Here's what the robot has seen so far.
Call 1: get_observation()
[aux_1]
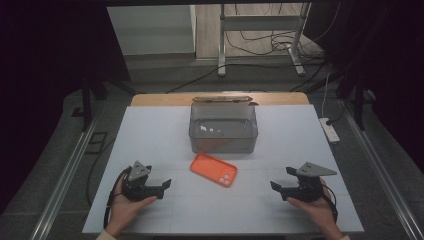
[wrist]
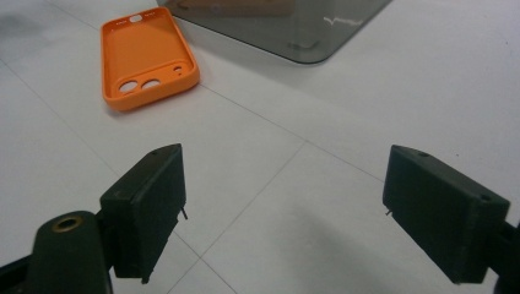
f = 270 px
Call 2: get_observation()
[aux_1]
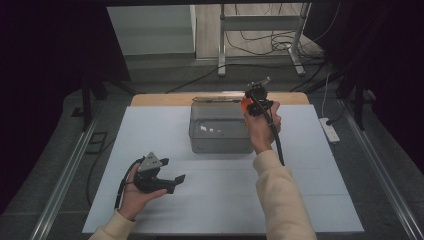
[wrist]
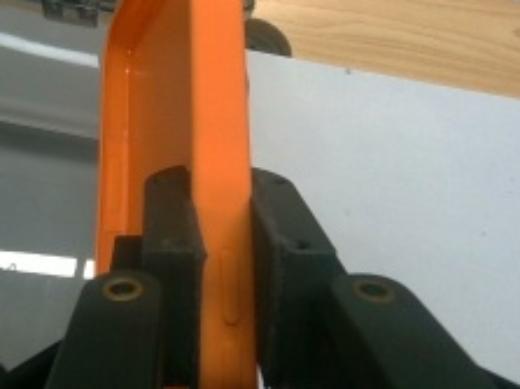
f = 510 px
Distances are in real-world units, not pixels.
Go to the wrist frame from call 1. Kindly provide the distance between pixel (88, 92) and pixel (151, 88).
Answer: About 7.2 cm.
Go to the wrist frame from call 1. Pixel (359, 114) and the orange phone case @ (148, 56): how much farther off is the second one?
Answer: About 6.6 cm.
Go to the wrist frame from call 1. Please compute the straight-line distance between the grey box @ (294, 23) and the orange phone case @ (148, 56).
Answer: About 13.9 cm.
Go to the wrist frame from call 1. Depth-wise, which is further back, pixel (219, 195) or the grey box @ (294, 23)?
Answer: The grey box @ (294, 23).
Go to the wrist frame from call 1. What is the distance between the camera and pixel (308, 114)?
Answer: About 18.7 cm.
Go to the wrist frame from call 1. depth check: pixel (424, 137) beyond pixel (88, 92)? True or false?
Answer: False.
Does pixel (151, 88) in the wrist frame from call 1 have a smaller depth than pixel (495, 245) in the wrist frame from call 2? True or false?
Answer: True.
